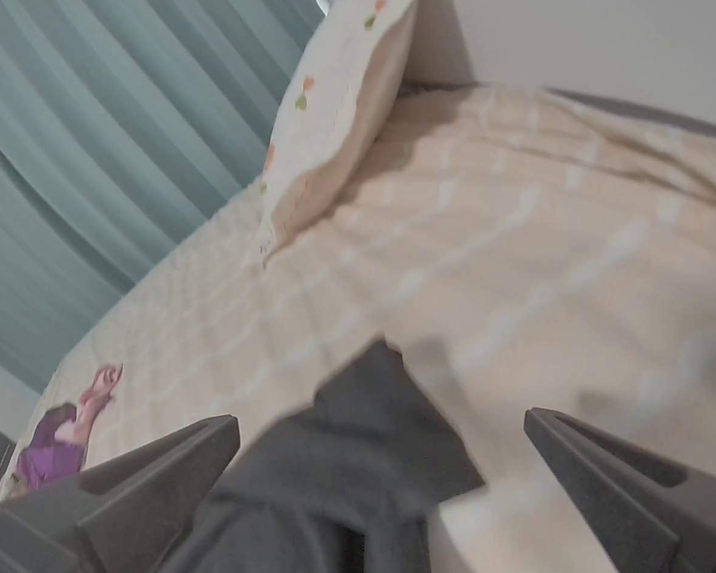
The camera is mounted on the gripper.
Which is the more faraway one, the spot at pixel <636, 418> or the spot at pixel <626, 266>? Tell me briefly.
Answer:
The spot at pixel <626, 266> sits farther back.
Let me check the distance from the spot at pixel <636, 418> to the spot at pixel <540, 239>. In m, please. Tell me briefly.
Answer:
Looks like 0.12 m.
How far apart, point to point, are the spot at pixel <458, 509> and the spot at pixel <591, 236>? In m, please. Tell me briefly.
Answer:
approx 0.17 m
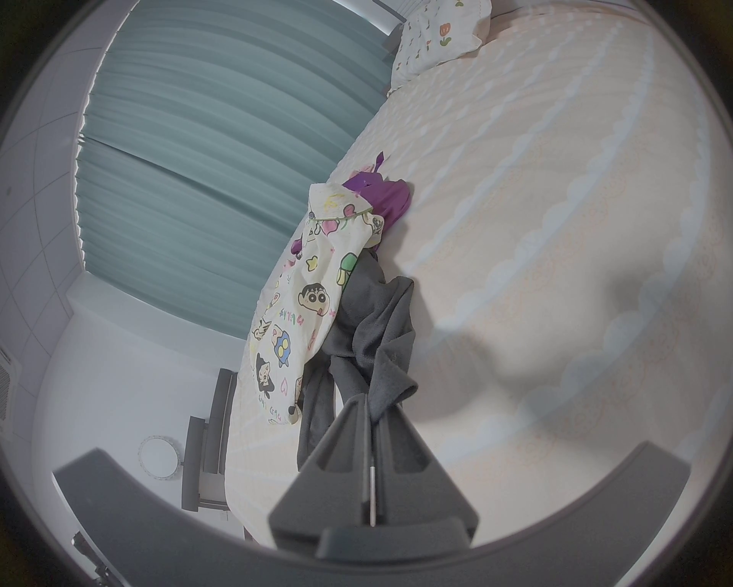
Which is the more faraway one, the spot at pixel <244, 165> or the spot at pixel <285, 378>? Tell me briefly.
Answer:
The spot at pixel <244, 165> sits farther back.
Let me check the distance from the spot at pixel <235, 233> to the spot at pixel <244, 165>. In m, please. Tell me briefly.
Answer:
Looks like 0.56 m.
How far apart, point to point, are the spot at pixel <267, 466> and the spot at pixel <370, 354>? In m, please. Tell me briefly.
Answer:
approx 0.38 m
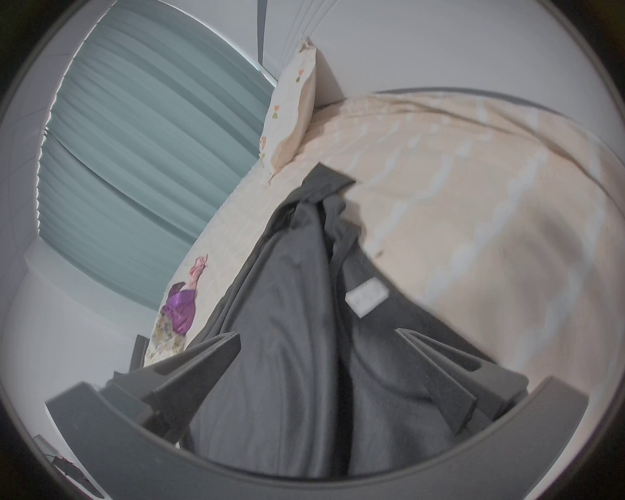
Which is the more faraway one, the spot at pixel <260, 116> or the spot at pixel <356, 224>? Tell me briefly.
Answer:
The spot at pixel <260, 116> sits farther back.
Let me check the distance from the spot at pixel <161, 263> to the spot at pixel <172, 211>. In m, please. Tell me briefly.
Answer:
Looks like 0.72 m.
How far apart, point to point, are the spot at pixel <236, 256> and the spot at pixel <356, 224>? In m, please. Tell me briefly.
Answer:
approx 0.30 m
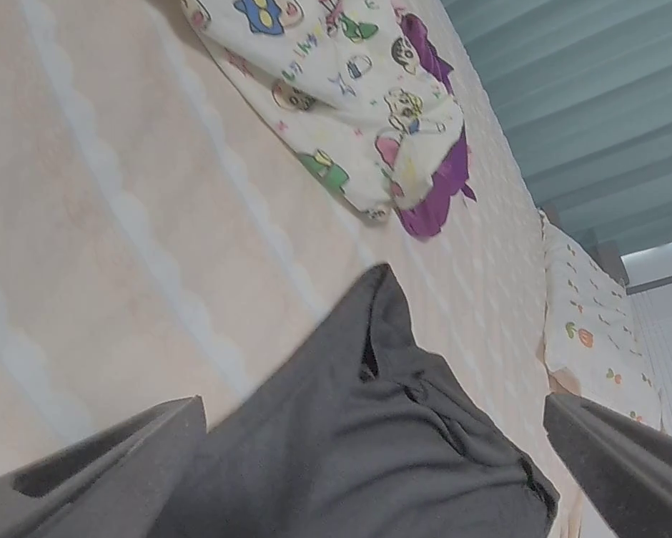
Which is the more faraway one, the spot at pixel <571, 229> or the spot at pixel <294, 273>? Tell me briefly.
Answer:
The spot at pixel <571, 229> sits farther back.
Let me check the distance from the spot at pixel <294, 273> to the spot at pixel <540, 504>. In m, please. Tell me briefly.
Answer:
Looks like 0.53 m.
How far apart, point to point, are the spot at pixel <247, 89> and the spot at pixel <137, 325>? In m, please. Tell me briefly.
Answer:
approx 0.17 m
